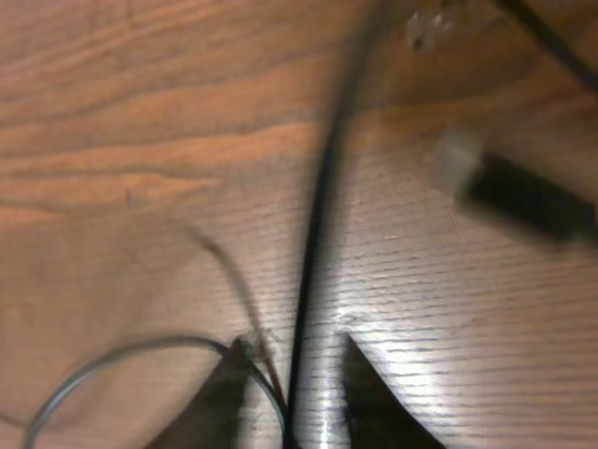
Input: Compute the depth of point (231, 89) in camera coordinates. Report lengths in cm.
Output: The depth is 18.8 cm.
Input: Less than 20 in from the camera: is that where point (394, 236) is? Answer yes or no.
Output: Yes.
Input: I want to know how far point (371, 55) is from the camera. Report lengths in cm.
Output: Roughly 17.0 cm.
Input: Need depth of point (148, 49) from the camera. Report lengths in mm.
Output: It's 196 mm away.
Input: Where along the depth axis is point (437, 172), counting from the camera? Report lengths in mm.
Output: Maybe 170 mm.
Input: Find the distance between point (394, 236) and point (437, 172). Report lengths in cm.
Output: Best guess: 3.2 cm.
